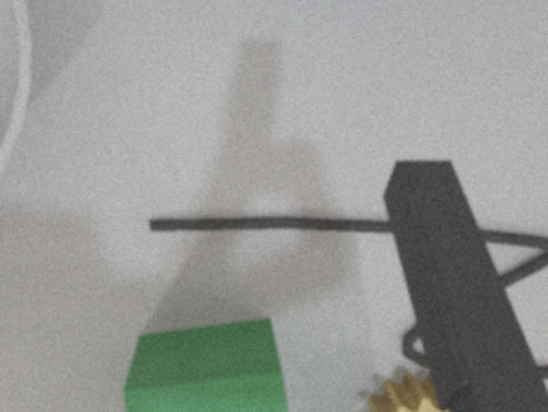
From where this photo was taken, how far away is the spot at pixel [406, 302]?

~23.4 cm.

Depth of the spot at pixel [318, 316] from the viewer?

~23.3 cm.

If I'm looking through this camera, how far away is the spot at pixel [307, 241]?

~22.8 cm.

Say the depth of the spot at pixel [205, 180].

~22.2 cm.

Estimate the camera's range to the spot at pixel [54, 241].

~22.2 cm.

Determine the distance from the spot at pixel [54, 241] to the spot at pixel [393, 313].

~10.9 cm.

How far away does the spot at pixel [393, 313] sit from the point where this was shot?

~23.5 cm.

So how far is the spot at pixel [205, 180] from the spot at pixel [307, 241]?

~3.7 cm.

